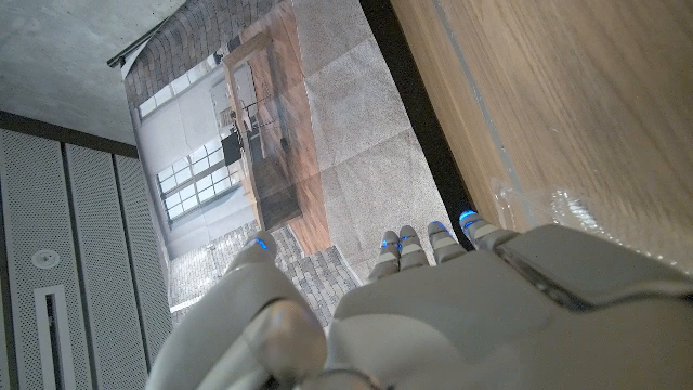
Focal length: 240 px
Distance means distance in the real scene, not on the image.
The distance separating the spot at (447, 181) and the spot at (619, 44) is roughly 408 millimeters.
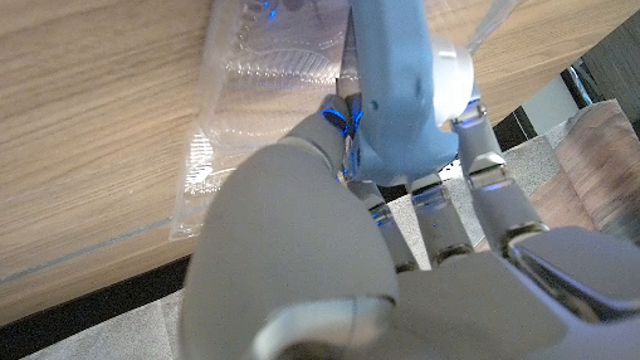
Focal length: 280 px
The distance separating the spot at (594, 79) and the spot at (601, 180) is roughly 1158 millimeters.
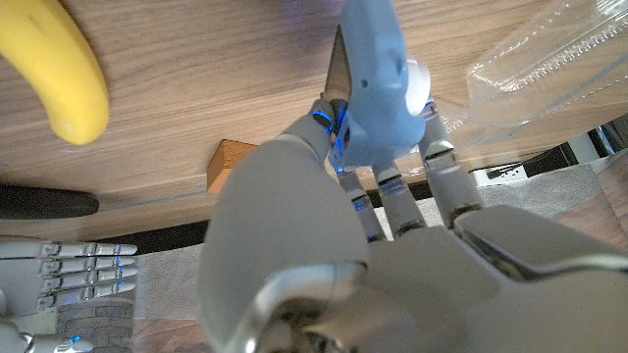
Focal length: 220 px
The distance separating the spot at (497, 95) and the spot at (105, 313) is roughly 979 millimeters.
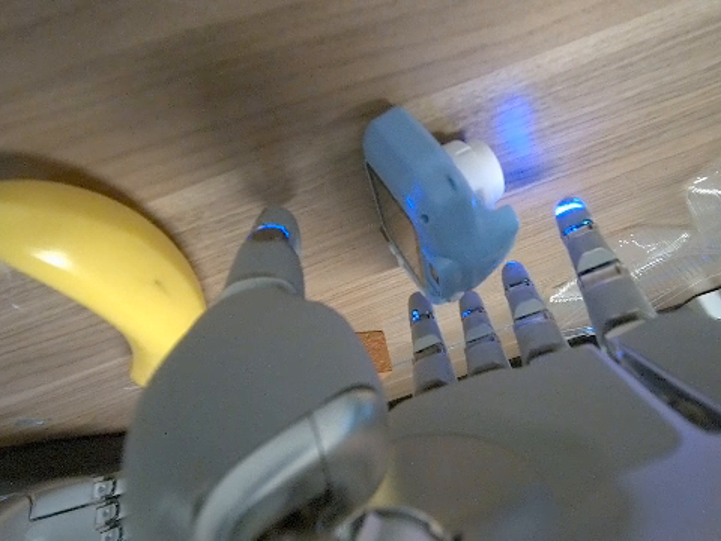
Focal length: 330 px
The distance separating the spot at (479, 173) and the spot at (571, 114) is roughly 64 millimeters.
